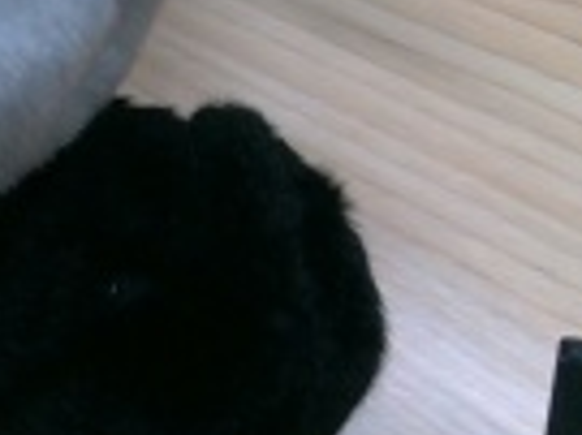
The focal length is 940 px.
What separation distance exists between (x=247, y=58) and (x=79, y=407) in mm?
92

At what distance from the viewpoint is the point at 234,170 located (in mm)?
110

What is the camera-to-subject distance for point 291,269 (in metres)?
0.105

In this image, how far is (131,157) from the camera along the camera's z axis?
4.40 inches

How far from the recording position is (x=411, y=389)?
140 millimetres

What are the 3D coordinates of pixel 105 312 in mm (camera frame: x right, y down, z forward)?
(-21, 10, 103)

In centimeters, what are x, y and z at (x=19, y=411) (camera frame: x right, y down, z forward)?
(-3.1, 2.2, 10.4)

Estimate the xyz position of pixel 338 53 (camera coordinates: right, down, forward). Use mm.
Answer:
(8, -30, 181)

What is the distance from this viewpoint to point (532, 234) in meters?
0.163

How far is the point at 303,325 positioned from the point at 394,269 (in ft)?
0.173

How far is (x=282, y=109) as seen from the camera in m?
0.170

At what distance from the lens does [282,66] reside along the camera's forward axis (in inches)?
6.97

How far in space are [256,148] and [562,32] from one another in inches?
3.97

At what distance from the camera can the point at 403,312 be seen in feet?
0.488

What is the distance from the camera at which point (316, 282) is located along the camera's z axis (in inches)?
4.39

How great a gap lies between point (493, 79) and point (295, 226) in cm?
8.4
